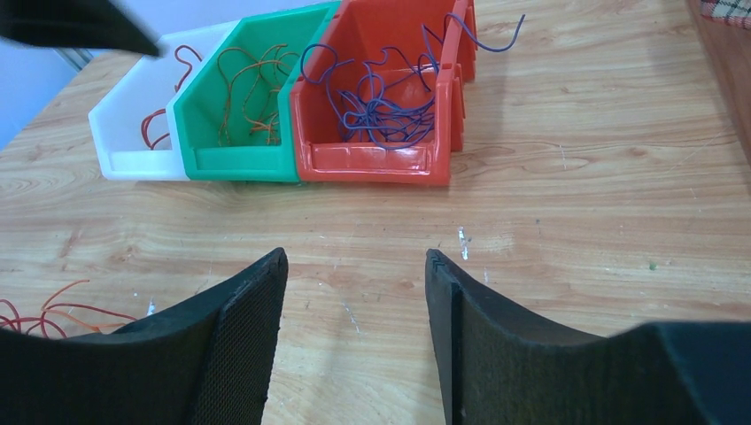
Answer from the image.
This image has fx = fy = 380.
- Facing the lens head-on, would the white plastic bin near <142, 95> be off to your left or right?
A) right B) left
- A) right
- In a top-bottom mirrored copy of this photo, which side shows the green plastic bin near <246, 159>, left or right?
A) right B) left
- B) left
